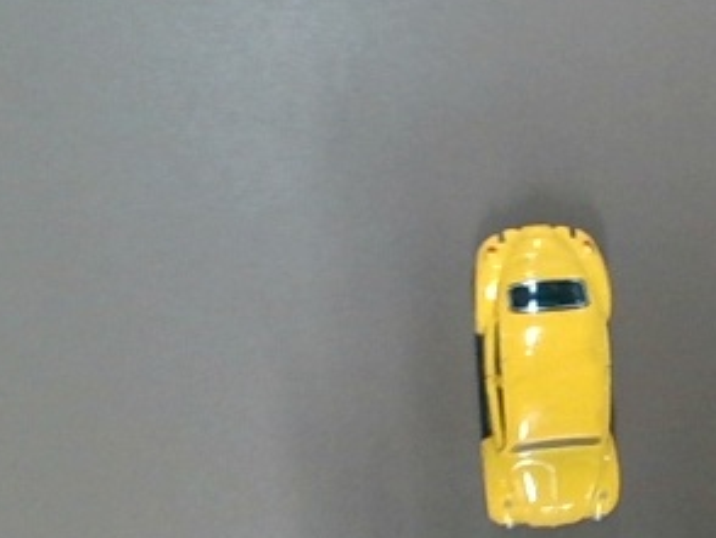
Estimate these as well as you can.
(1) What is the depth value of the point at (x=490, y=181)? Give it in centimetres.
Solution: The camera is 33.1 cm from the point at (x=490, y=181).
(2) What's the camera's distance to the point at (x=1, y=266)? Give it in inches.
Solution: Looks like 13.5 in.
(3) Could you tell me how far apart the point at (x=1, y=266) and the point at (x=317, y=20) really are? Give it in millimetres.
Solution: About 135 mm apart.
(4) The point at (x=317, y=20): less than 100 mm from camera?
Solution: nope
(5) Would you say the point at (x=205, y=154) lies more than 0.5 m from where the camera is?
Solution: nope
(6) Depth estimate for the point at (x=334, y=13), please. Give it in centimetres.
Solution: Maybe 32.6 cm.
